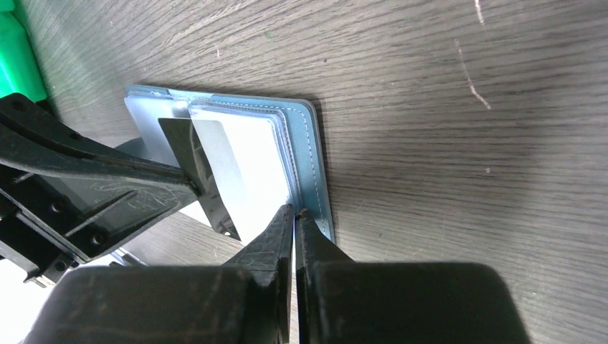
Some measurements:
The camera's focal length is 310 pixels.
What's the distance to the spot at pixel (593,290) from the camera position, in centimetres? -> roughly 8.7 cm
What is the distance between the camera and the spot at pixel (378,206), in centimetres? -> roughly 12.4 cm
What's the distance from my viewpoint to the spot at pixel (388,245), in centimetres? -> roughly 13.0 cm
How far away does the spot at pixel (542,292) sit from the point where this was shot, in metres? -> roughly 0.097 m
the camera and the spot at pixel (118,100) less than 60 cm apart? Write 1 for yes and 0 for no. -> 1
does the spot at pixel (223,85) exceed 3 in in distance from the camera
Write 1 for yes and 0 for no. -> 1
